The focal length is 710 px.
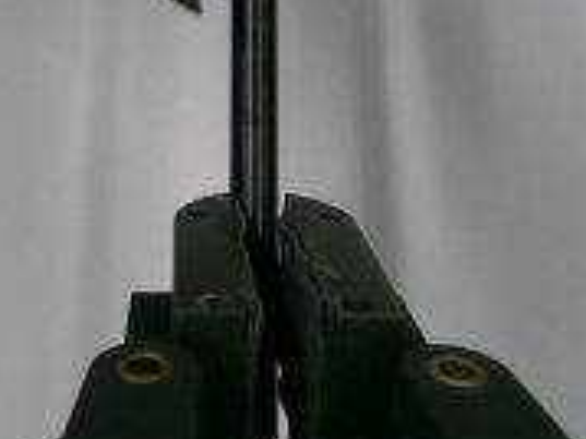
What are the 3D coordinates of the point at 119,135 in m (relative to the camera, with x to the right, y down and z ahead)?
(-0.053, -0.025, 0.210)

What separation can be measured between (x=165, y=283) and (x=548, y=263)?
0.11 metres

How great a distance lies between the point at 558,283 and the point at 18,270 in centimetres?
15.0

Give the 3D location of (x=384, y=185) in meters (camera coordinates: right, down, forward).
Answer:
(0.025, -0.010, 0.212)

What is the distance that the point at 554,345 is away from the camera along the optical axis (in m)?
0.20

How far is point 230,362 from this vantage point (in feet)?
0.24

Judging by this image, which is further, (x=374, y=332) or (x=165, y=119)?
(x=165, y=119)

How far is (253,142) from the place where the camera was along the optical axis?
0.10 meters

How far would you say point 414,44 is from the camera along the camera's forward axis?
227 millimetres

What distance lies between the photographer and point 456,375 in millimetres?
71

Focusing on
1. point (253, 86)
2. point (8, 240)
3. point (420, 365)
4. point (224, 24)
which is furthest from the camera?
point (224, 24)

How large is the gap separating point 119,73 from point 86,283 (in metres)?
0.07

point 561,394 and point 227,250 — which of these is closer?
point 227,250

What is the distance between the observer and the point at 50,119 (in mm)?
210

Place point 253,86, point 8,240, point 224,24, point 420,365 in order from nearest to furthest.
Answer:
1. point 420,365
2. point 253,86
3. point 8,240
4. point 224,24

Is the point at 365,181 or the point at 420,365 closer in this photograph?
the point at 420,365

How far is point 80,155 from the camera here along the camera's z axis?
0.21m

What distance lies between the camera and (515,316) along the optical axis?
0.668 feet

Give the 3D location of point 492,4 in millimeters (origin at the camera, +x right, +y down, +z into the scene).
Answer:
(62, -68, 234)

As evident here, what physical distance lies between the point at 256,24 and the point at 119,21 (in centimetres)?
14.0

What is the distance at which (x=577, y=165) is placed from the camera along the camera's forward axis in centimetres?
21.9

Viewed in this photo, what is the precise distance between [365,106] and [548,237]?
0.06m

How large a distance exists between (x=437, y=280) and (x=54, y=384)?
0.11 m
